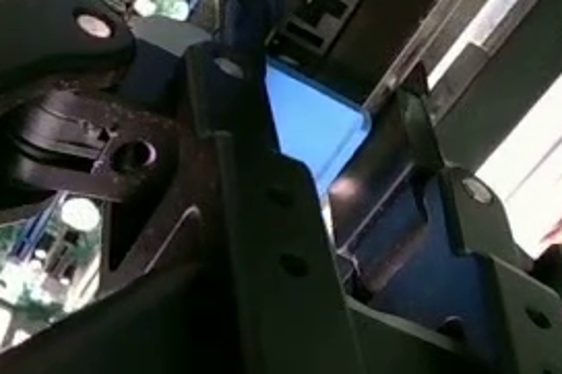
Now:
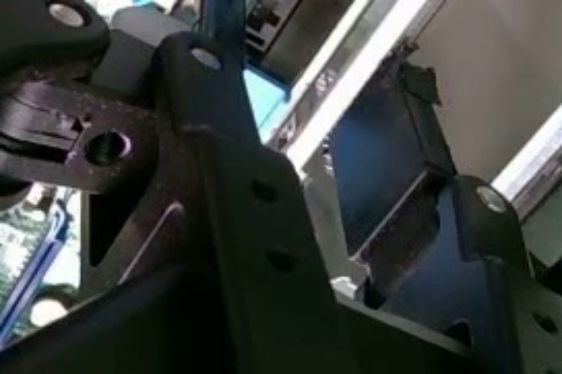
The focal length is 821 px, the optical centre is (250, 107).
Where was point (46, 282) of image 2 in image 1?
hidden
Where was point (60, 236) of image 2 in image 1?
hidden
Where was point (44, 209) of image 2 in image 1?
hidden
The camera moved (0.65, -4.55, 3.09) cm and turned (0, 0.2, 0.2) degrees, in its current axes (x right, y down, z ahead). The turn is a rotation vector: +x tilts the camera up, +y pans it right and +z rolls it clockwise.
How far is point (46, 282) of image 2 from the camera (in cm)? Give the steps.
Match in image 1: hidden, so can't triangulate
Depth ≈ 39.5 cm
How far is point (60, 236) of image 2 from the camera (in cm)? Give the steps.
Match in image 1: hidden, so can't triangulate
Depth ≈ 38.0 cm
